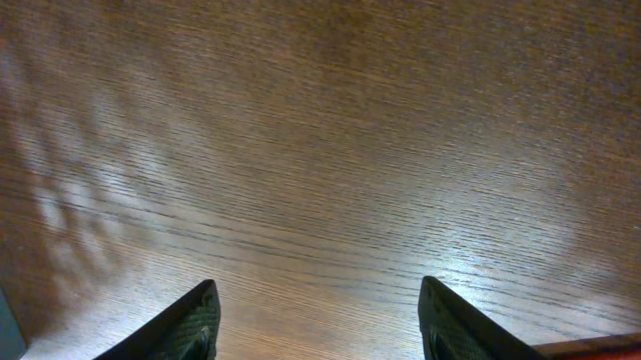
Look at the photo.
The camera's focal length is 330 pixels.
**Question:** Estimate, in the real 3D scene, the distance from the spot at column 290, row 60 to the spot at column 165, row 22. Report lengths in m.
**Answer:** 0.052 metres.

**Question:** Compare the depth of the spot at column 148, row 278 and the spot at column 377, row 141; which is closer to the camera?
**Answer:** The spot at column 377, row 141.

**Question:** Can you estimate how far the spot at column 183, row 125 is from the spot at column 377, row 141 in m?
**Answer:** 0.087 metres.

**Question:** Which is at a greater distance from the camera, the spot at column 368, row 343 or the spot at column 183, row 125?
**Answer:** The spot at column 368, row 343.

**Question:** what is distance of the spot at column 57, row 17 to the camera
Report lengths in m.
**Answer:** 0.133 metres.

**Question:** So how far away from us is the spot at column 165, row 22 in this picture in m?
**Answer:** 0.128 metres.

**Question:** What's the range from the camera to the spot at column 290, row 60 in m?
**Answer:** 0.127 metres.

